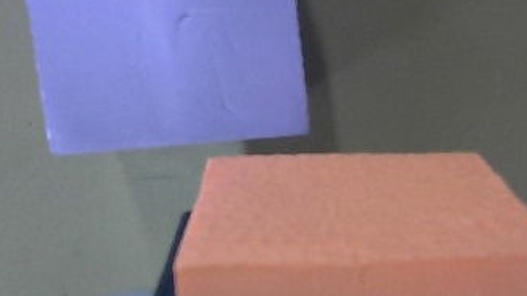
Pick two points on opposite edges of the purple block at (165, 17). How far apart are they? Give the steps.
Physical size ≈ 6.2 cm
Edge pixels: (32, 30), (296, 6)
Size in the image = √((296 − 32)² + (30 − 6)²) = 265 px
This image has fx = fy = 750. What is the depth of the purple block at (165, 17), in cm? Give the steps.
Distance from the camera = focal length × physical size / size in the image = 750 × 6.2 / 265 = 17.5 cm
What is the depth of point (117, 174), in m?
0.237
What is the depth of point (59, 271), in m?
0.239
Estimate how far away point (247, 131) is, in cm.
17.6
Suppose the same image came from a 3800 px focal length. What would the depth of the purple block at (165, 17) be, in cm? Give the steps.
Distance from the camera = focal length × physical size / size in the image = 3800 × 6.2 / 265 = 88.9 cm
